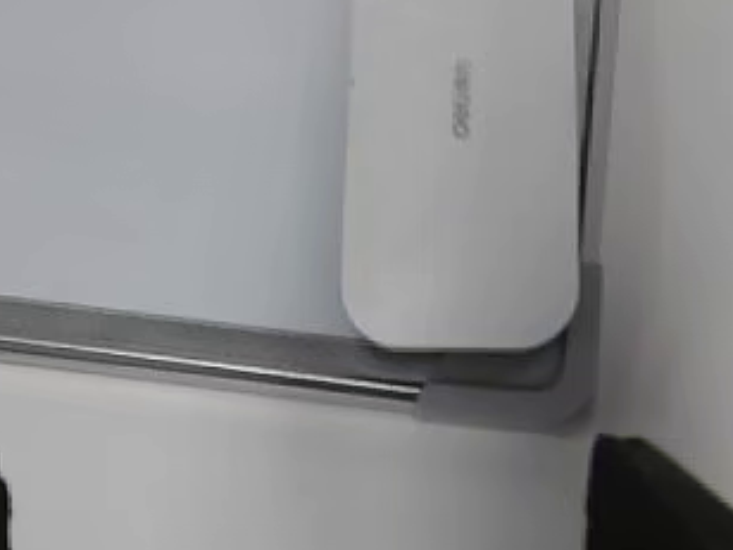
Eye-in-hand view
Would the eraser at (460,122) be more than 60 cm from the camera in this shot? Yes or no? no
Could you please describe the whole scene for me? A pale, smooth board with a grey metallic frame and a grey plastic corner rests against a white surface. A white, rounded block with a small grey logo sits on the board near that corner. Dark shapes, probably parts of the gripper, show at the bottom edges of the photo.
Measure the straight-line distance from the point at (105,177) to the eraser at (460,122). (in centimeters) approximately 10.5 cm
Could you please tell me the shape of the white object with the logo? A rectangle with rounded corners.
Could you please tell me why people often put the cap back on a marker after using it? They put the cap back on to keep the ink from drying out.
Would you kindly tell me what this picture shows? It shows a close view of the corner of a framed, pale board with a white block that looks like a whiteboard eraser on it.
